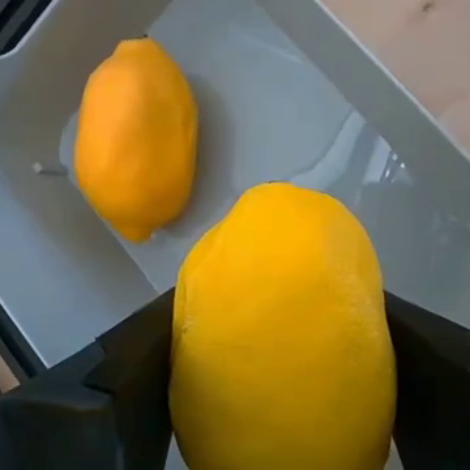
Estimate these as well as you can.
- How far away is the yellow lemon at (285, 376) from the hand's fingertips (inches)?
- Around 1.6 inches, I'd say.
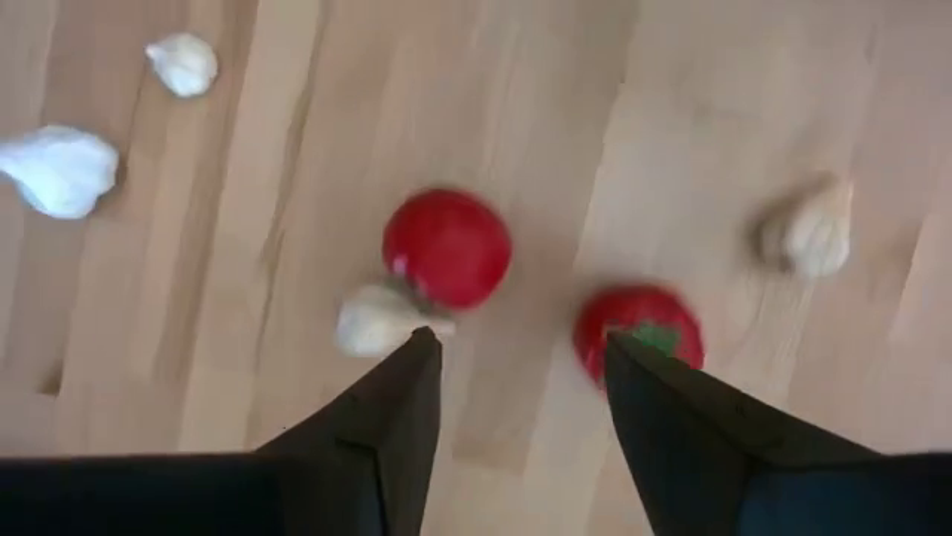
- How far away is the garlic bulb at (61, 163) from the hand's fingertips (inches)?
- Around 12.8 inches, I'd say.
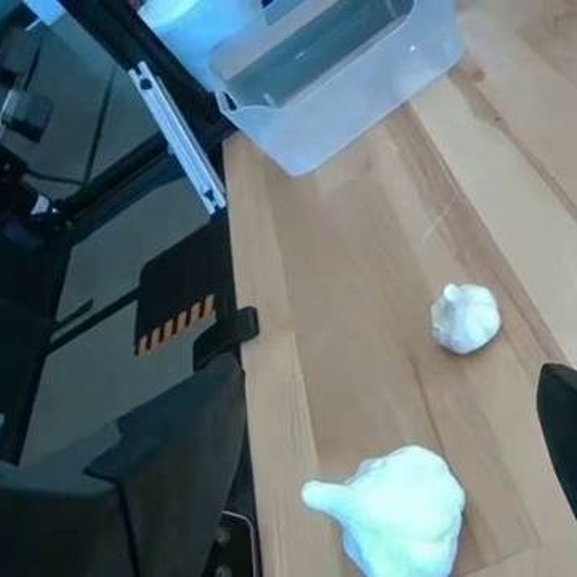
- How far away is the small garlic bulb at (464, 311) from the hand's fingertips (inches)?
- Around 6.2 inches, I'd say.
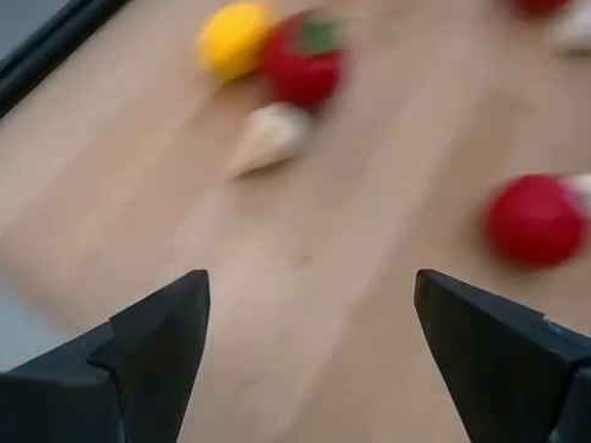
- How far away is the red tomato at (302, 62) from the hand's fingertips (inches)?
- Around 8.5 inches, I'd say.
